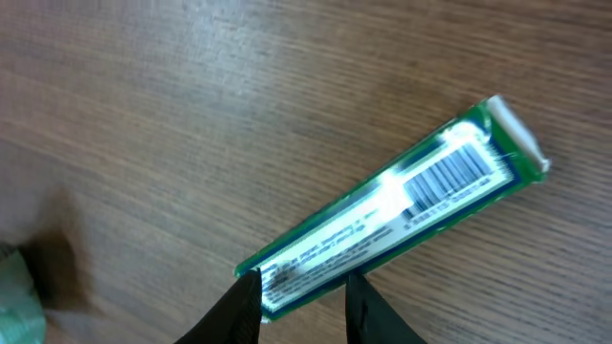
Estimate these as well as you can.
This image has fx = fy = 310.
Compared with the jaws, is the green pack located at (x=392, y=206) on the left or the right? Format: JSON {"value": "right"}
